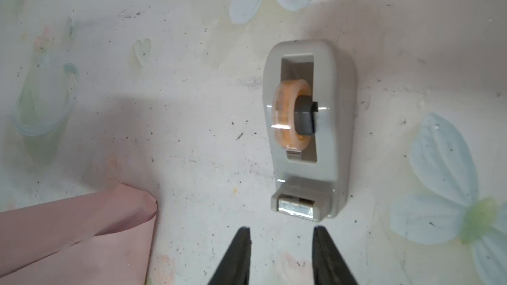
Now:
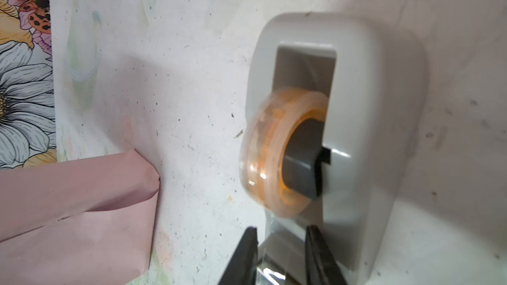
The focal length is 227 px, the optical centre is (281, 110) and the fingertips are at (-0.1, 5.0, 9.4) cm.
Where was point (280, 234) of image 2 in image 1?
[288, 181]
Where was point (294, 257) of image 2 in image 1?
[301, 190]
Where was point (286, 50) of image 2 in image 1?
[285, 60]
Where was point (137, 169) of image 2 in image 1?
[134, 196]
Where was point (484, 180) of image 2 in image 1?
[391, 118]
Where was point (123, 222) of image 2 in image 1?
[127, 246]
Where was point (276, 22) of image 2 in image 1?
[279, 46]
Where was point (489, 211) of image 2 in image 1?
[397, 133]
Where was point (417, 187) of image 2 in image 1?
[362, 132]
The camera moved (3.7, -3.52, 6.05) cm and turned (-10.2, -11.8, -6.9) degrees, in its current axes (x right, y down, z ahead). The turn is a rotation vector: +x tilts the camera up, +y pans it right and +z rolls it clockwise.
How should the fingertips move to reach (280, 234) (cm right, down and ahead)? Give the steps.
Match in image 1: (288, 181)
Lens distortion: small
With the camera's turn undone = (288, 181) rotated by (10.2, 11.8, 6.9) degrees = (328, 143)
Disparity in y = 143 - 234 = -91 px
Pixels from centre = 143 - 110 = 33 px
Depth = (focal length * move down - pixels from centre * move ahead) / disparity = (227 * (-3.52) - 33 * 6.05) / (-91) = (-799.04 - 199.65) / (-91) = -998.69 / (-91) = 11.0 cm
Right of the camera ~ 0.0 cm
Down from the camera ~ 5.6 cm
Offset = (right, down, depth) - fingertips = (0.0, 5.6, 11.0) - (-0.1, 5.0, 9.4) = (0.1, 0.6, 1.6) cm
Between the fingers? maybe
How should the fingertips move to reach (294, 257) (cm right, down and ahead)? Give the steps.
Match in image 1: (301, 190)
Lens distortion: small
With the camera's turn undone = (301, 190) rotated by (10.2, 11.8, 6.9) degrees = (340, 153)
Disparity in y = 153 - 257 = -104 px
Pixels from centre = 153 - 110 = 43 px
Depth = (focal length * move down - pixels from centre * move ahead) / disparity = (227 * (-3.52) - 43 * 6.05) / (-104) = (-799.04 - 260.15) / (-104) = -1059.19 / (-104) = 10.2 cm
Right of the camera ~ 0.6 cm
Down from the camera ~ 6.2 cm
Offset = (right, down, depth) - fingertips = (0.6, 6.2, 10.2) - (-0.1, 5.0, 9.4) = (0.7, 1.2, 0.8) cm
Between the fingers? maybe
